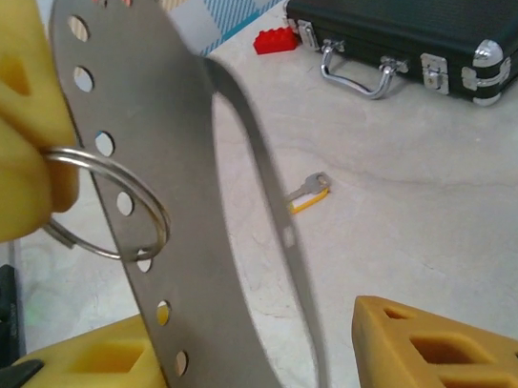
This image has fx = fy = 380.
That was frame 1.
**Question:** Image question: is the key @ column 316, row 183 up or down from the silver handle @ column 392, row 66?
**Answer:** Down

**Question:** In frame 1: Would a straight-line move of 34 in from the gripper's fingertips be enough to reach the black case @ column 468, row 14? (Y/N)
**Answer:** Y

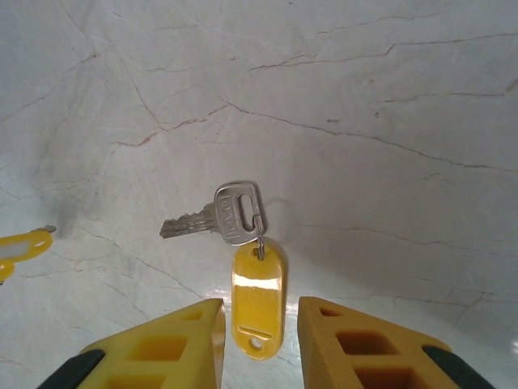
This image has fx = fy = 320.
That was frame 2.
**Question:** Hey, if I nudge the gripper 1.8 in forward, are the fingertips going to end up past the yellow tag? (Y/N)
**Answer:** Y

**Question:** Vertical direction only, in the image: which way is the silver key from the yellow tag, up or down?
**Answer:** Up

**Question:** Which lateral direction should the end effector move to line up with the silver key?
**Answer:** Left

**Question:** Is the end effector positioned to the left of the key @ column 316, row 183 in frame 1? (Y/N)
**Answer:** Y

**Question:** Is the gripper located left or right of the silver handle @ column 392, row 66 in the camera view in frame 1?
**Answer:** Left

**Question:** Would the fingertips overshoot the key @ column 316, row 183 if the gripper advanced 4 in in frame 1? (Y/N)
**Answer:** N

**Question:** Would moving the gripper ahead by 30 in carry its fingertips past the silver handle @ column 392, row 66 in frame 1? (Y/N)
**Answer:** Y

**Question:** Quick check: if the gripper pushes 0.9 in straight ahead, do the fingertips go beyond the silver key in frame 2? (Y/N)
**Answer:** N

